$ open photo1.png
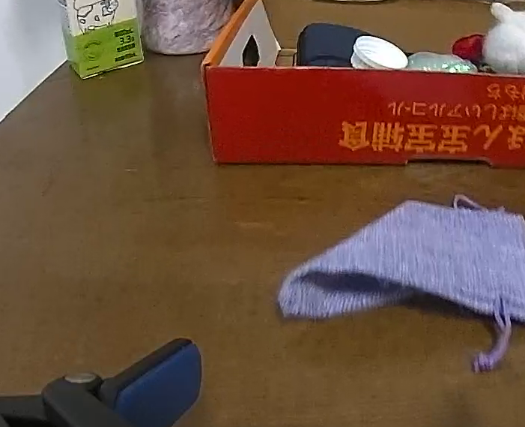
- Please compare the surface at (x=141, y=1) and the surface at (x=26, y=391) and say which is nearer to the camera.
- The surface at (x=26, y=391).
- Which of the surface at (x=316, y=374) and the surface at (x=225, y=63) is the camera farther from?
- The surface at (x=225, y=63).
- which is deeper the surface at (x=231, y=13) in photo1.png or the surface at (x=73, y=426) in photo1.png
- The surface at (x=231, y=13) in photo1.png.
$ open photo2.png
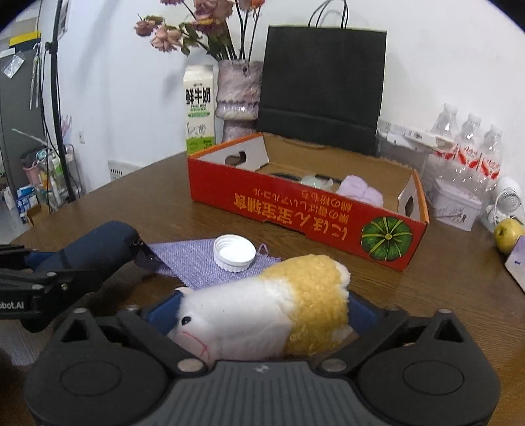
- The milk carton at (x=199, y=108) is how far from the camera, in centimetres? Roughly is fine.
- 50cm.
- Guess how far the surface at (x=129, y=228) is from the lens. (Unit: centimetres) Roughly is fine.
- 19cm.
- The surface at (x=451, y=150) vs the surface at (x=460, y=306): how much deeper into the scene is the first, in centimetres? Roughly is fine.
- 16cm.
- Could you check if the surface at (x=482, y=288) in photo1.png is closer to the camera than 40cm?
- Yes.
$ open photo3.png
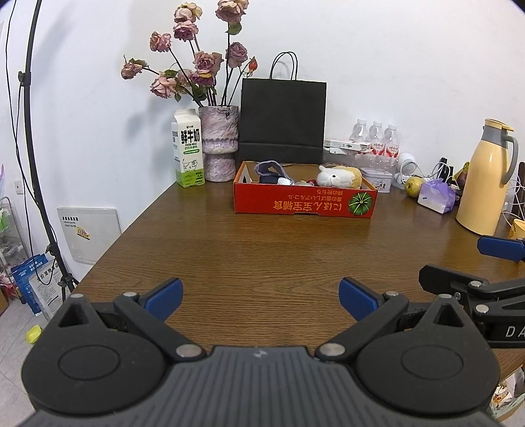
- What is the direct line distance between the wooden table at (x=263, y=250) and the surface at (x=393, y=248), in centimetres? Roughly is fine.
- 26cm.
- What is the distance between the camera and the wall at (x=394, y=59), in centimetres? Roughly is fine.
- 65cm.
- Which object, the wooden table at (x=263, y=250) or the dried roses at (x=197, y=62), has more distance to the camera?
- The dried roses.
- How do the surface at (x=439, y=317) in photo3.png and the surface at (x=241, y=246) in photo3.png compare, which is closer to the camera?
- The surface at (x=439, y=317) in photo3.png.
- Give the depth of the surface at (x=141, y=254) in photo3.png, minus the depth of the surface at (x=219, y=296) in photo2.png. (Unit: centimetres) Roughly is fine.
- 28cm.
